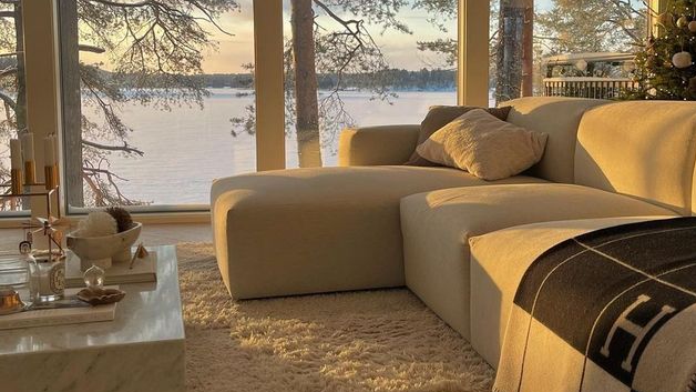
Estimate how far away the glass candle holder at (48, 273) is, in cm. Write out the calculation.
Edges: (46, 251), (46, 301)
Real span ≈ 12.0 cm
Span in pixels = 301 - 251 = 50 px
Focal length ≈ 810 px
Distance = focal length × real span / span in pixels = 810 × 12.0 / 50 = 194.4 cm
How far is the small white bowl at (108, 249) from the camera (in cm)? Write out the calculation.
Edges: (66, 246), (140, 235)
Real span ≈ 20.6 cm
Span in pixels = √((140 - 66)² + (246 - 235)²) = 75 px
Distance = focal length × real span / span in pixels = 810 × 20.6 / 75 = 222.5 cm
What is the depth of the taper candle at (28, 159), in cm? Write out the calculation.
Edges: (26, 132), (30, 186)
Real span ≈ 14.1 cm
Span in pixels = √((30 - 26)² + (186 - 132)²) = 54 px
Distance = focal length × real span / span in pixels = 810 × 14.1 / 54 = 211.5 cm
